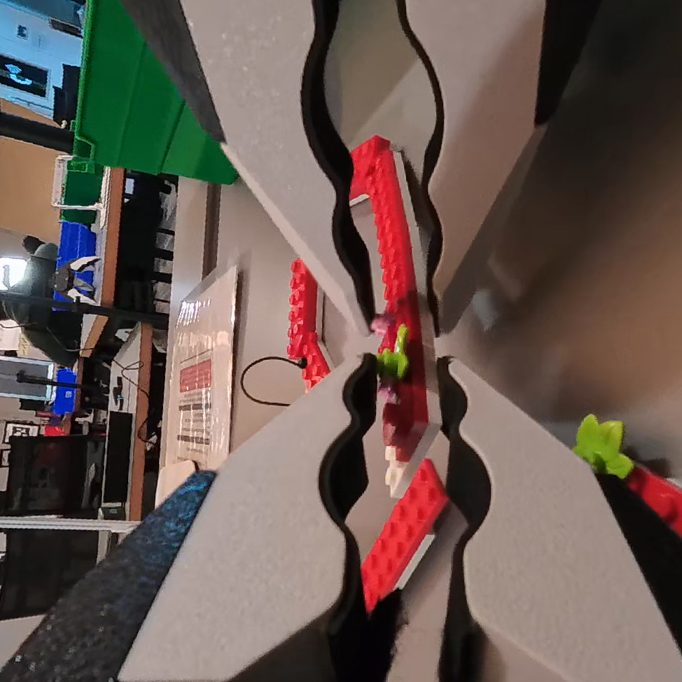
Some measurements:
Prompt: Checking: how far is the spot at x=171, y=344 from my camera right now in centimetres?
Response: around 60.7 cm

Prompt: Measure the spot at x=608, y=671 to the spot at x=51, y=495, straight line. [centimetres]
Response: around 362.0 cm

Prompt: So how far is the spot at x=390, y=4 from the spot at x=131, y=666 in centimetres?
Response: around 26.1 cm

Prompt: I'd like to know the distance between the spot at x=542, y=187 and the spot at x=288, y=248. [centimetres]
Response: around 19.2 cm

